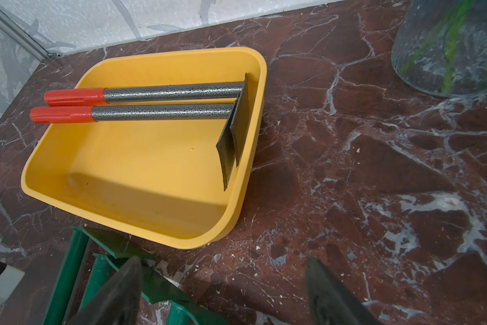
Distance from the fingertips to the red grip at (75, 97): 36.7 centimeters.
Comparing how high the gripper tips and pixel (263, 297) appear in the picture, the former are higher.
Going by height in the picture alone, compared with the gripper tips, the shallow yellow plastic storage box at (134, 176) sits higher.
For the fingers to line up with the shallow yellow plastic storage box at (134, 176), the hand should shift 14.3 centimeters to the left.
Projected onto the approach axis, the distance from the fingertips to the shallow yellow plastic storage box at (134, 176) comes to 22.3 centimeters.
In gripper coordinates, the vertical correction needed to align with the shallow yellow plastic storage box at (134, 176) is 10.9 centimeters down.
